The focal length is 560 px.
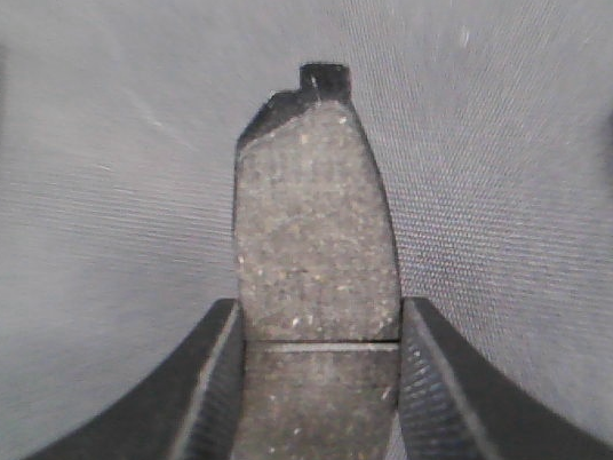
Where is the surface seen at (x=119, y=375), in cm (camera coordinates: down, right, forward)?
(6.0, -7.8, 24.2)

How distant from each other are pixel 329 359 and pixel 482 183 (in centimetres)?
12.4

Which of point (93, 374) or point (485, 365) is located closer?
point (485, 365)

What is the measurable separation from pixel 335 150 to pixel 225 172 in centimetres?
12.4

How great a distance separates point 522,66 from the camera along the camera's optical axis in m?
0.211

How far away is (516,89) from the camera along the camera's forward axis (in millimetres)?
211

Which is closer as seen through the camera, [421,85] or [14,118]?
[421,85]

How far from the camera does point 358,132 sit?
119mm

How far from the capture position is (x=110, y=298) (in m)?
0.244

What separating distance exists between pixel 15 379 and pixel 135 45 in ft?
0.504

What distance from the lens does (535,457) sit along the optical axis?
0.067m

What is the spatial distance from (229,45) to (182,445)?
0.196m

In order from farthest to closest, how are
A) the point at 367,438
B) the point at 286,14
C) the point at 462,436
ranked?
1. the point at 286,14
2. the point at 367,438
3. the point at 462,436

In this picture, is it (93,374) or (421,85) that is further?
(93,374)

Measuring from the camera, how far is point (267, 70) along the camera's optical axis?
232 millimetres

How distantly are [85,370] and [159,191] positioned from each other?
0.267 ft

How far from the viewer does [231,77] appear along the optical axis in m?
0.236

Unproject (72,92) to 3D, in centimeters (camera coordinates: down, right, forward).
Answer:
(-6.1, -10.3, 25.1)

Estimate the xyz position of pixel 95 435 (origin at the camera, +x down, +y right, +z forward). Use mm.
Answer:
(26, -27, 75)

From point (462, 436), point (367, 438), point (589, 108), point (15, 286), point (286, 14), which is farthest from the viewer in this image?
point (15, 286)

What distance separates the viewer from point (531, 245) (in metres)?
0.208

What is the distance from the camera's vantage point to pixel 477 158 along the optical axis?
0.698ft
